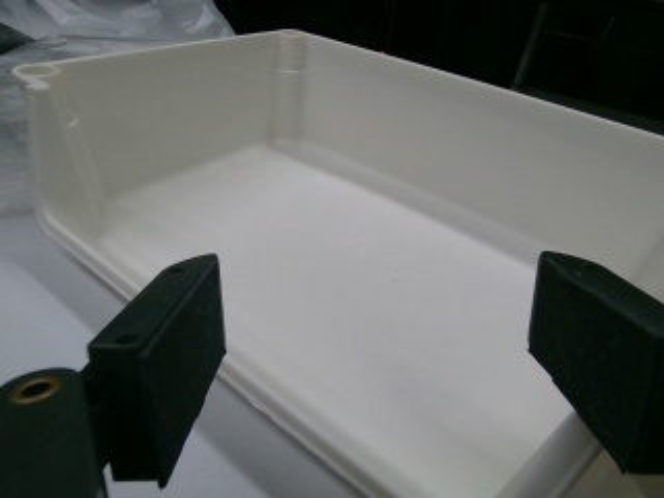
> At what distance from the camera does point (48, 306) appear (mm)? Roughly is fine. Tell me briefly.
From the lens, point (48, 306) is about 204 mm away.
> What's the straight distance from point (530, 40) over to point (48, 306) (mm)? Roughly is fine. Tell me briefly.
The straight-line distance between point (530, 40) and point (48, 306) is 1916 mm.
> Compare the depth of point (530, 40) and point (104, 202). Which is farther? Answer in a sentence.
Between point (530, 40) and point (104, 202), the greater distance from the camera belongs to point (530, 40).
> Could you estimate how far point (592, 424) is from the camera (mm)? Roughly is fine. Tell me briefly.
Point (592, 424) sits 78 mm from the camera.
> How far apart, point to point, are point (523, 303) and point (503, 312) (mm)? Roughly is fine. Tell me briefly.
Between point (523, 303) and point (503, 312), the distance is 16 mm.
